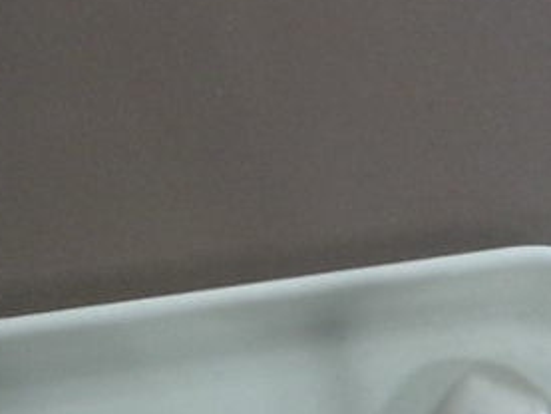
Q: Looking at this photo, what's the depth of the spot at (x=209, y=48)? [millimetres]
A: That's 182 millimetres.
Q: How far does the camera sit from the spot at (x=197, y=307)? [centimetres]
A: It's about 16.9 centimetres away.
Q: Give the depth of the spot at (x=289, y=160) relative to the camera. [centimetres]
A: 17.8 centimetres, roughly.
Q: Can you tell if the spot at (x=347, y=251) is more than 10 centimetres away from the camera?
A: yes
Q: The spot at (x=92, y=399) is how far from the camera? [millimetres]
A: Close to 166 millimetres.
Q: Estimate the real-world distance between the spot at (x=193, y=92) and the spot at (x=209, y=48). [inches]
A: It comes to 0.4 inches.
